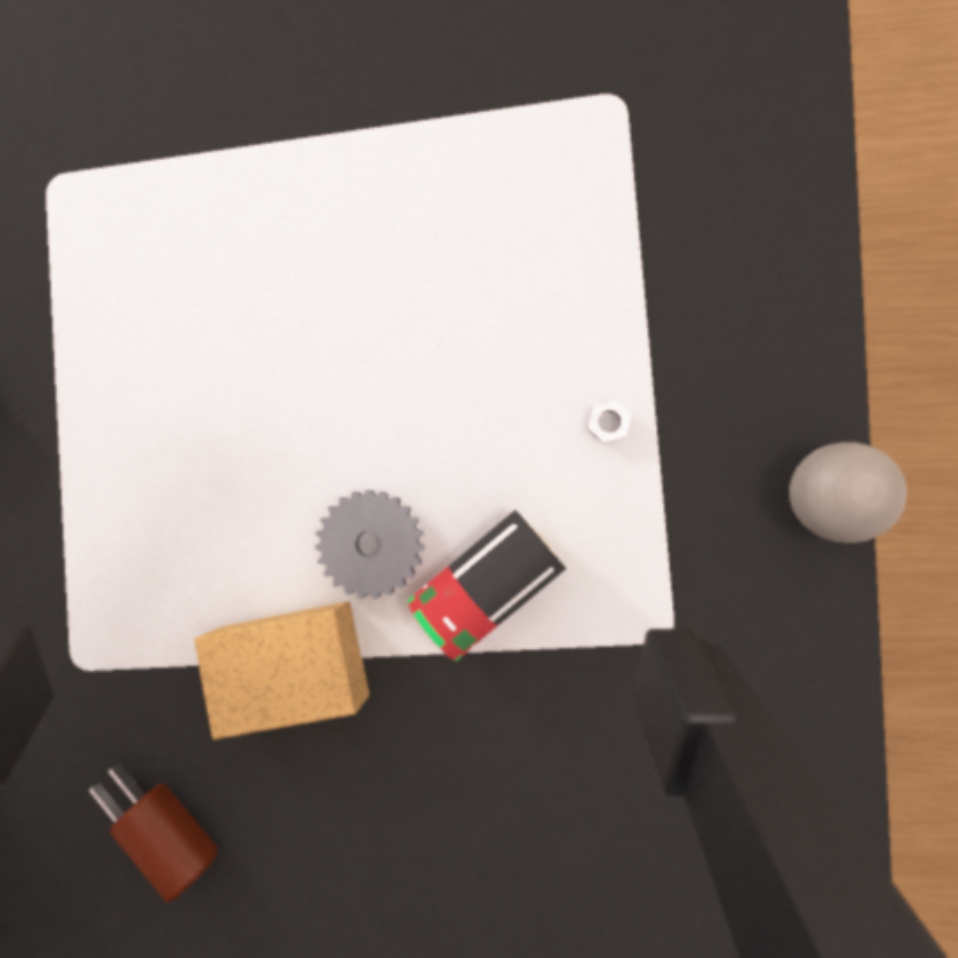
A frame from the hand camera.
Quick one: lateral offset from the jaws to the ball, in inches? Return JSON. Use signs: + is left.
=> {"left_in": -6.8}
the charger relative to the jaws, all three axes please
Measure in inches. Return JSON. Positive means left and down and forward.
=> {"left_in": 3.9, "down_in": 8.6, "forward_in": 4.9}
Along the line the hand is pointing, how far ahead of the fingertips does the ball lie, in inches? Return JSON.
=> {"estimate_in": 6.3}
